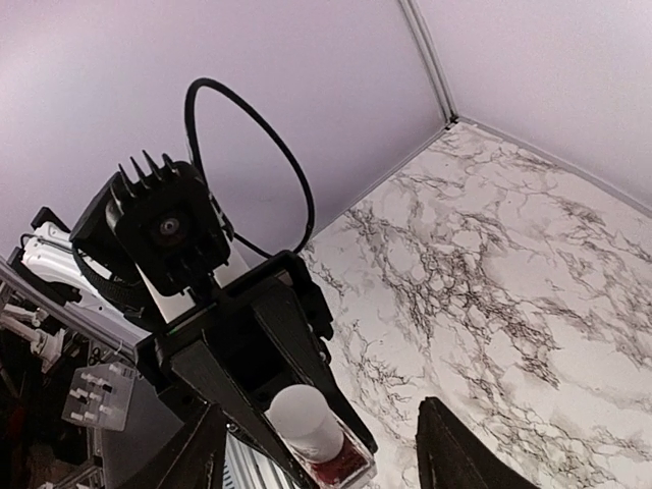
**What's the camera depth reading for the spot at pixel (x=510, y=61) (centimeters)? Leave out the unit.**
52.4

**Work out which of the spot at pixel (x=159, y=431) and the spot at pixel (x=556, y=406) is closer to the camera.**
spot at pixel (x=556, y=406)

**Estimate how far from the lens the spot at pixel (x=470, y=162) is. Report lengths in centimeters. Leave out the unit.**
67.4

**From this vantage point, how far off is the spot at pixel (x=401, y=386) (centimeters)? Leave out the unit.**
47.2

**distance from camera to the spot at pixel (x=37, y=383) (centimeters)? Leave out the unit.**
241.2

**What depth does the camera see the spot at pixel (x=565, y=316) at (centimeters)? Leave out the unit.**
40.1

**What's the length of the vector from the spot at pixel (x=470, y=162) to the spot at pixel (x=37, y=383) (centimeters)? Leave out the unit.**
376.6

